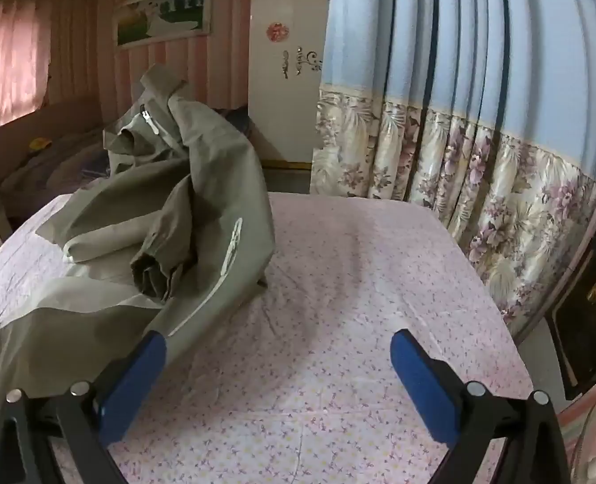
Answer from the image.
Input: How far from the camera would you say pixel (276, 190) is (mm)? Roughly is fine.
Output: about 2322 mm
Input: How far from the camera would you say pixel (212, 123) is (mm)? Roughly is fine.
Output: about 297 mm
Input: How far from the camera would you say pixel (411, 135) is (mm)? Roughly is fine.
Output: about 555 mm
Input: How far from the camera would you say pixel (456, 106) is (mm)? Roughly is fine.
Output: about 483 mm
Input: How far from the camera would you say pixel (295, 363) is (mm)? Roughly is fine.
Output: about 270 mm
